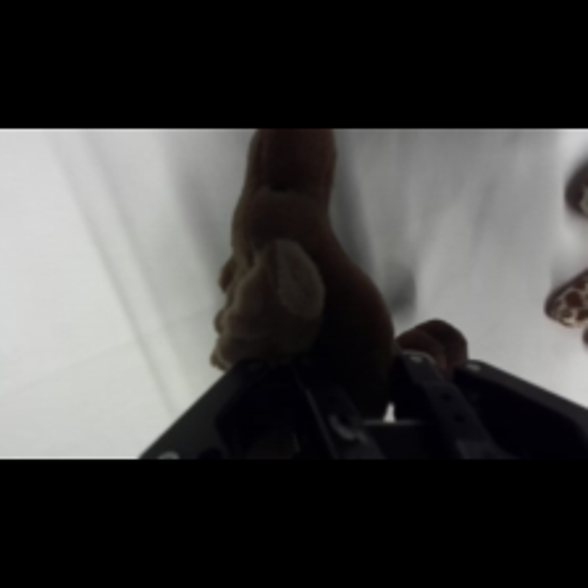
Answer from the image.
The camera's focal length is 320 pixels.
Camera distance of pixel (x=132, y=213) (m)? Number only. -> 0.20
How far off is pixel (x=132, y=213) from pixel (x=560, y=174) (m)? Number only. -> 0.27
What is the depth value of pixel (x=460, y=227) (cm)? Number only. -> 21
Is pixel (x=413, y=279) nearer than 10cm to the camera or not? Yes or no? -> No.
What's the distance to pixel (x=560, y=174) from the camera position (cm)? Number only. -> 20
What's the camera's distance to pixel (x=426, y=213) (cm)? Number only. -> 20
